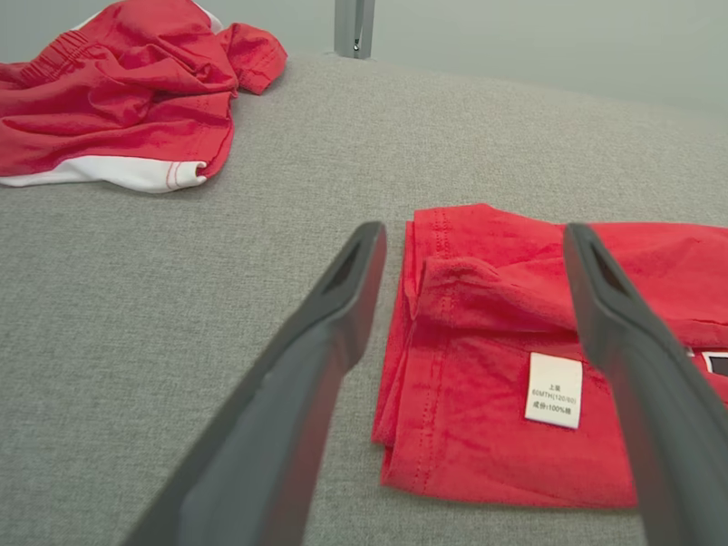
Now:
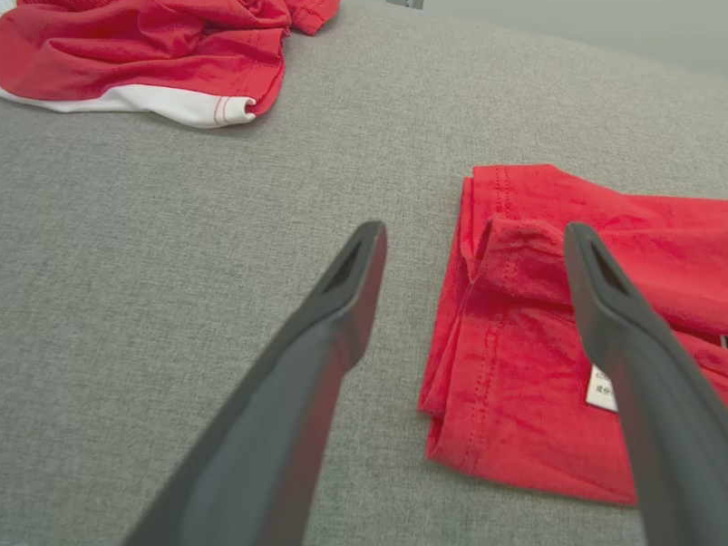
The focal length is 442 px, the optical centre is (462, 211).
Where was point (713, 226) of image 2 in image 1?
[632, 246]
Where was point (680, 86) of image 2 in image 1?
[607, 118]
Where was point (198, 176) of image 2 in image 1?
[153, 239]
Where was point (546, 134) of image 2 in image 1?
[483, 173]
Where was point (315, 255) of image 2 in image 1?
[269, 305]
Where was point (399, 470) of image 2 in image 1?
[357, 499]
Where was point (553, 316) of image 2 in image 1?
[491, 342]
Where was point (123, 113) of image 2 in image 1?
[77, 184]
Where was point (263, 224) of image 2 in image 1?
[218, 280]
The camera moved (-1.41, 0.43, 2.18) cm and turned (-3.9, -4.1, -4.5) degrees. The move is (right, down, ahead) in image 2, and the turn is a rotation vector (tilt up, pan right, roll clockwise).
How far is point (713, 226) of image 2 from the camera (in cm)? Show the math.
In image 1: (632, 246)
Lens distortion: small
With the camera's turn undone = (632, 246) rotated by (3.9, 4.1, 4.5) degrees = (666, 231)
Shift in x = 666 - 713 = -47 px
Pixels from centre = 666 - 462 = 204 px
Depth = (focal length · move right - pixels from centre · move ahead) / shift = (442 · (-1.41) - 204 · 2.18) / (-47) = (-623.22 - 444.72) / (-47) = -1067.94 / (-47) = 22.7 cm
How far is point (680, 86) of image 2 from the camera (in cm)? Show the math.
In image 1: (607, 118)
Lens distortion: small
With the camera's turn undone = (607, 118) rotated by (3.9, 4.1, 4.5) degrees = (654, 97)
Shift in x = 654 - 680 = -26 px
Pixels from centre = 654 - 462 = 192 px
Depth = (focal length · move right - pixels from centre · move ahead) / shift = (442 · (-1.41) - 192 · 2.18) / (-26) = (-623.22 - 418.56) / (-26) = -1041.78 / (-26) = 40.1 cm
